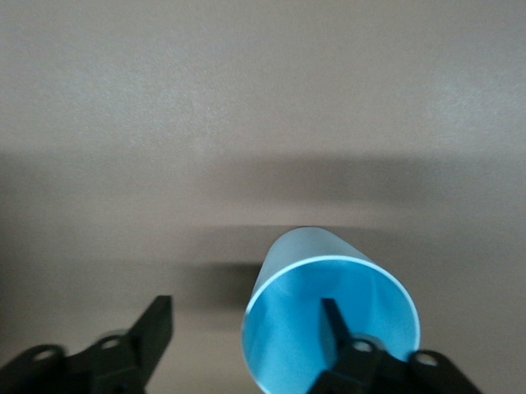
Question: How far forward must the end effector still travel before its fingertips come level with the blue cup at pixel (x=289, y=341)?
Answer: 19 millimeters or so.

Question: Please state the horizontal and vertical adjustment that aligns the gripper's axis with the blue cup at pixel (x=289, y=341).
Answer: Move 24 millimeters to the right and 22 millimeters down.

